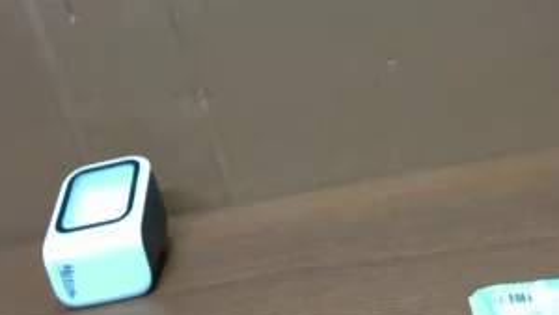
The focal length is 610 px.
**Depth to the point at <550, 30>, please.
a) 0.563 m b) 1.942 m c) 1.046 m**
a)

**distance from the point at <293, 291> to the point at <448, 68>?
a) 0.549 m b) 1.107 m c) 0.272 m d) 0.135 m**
c)

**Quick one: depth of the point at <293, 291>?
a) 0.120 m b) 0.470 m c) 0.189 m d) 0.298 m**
b)

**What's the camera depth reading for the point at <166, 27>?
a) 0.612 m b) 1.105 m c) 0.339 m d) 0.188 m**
a)

